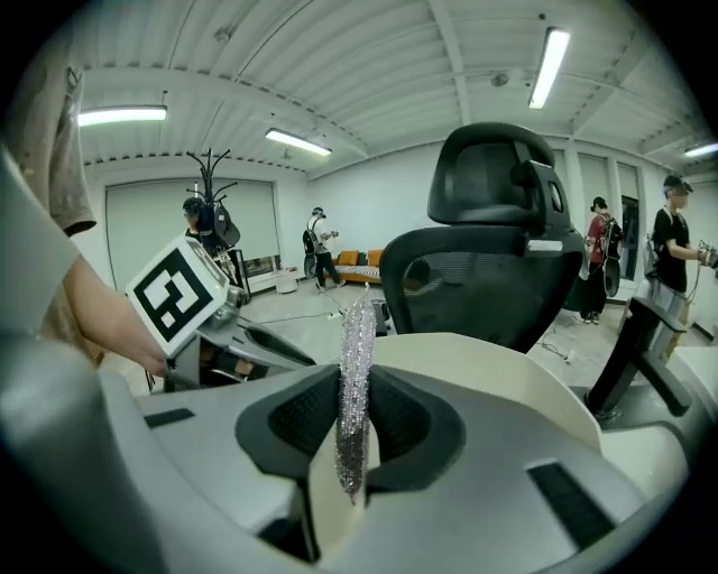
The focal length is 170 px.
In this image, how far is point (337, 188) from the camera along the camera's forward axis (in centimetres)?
369.9

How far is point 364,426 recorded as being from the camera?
93 mm

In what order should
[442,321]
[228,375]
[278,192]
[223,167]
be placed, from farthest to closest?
[278,192], [223,167], [442,321], [228,375]

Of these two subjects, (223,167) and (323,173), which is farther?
(323,173)

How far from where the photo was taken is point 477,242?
0.707 feet

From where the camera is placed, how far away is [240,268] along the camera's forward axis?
8.981ft

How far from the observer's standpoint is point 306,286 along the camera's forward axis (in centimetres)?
365.7

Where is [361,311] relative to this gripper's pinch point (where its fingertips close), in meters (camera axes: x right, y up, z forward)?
(0.010, 0.035, 0.001)

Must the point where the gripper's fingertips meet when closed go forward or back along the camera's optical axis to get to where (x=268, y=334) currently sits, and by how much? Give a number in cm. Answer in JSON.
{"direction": "forward", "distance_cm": 8.4}

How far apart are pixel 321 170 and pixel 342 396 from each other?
4609mm

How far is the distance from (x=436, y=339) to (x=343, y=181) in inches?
162.56

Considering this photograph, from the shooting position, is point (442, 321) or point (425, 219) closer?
point (442, 321)

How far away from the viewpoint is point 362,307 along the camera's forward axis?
0.358ft

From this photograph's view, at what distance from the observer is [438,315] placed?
1.029 feet

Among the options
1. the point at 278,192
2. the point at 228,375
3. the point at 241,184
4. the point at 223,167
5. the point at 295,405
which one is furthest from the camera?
the point at 278,192

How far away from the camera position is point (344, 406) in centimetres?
9.5

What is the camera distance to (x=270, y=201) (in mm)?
3446

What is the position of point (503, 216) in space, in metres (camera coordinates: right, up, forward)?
(0.214, 0.097, 0.195)

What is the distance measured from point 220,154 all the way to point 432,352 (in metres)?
4.023

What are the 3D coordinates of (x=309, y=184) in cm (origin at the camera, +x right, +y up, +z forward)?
(-127.6, 259.6, 402.4)

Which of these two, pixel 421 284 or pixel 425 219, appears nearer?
pixel 421 284

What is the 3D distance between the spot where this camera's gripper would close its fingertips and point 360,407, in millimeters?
32

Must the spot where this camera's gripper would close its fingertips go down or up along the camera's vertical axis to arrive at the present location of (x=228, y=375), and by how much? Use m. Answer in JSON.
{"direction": "down", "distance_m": 0.031}

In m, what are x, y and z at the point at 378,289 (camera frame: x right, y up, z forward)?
(0.390, -0.134, 3.091)

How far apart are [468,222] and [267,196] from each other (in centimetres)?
426.5

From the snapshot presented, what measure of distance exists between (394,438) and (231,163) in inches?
165.10

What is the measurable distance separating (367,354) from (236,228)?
1.251 meters
